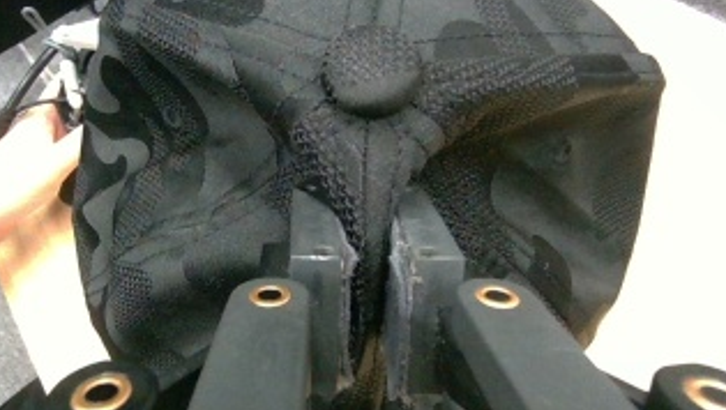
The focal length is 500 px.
Q1. Quick one: depth of the crown button @ (374,70) (centimeters)?
A1. 9.6 cm

Q2. Quick one: depth of pixel (425,114) (centimeters)?
A2. 9.9 cm

Q3. Quick one: depth of pixel (5,328) (centimeters)?
A3. 103.6 cm

Q4. Quick one: depth of pixel (31,58) (centimeters)?
A4. 137.2 cm

Q5. Quick one: depth of pixel (240,44) (centimeters)?
A5. 10.8 cm

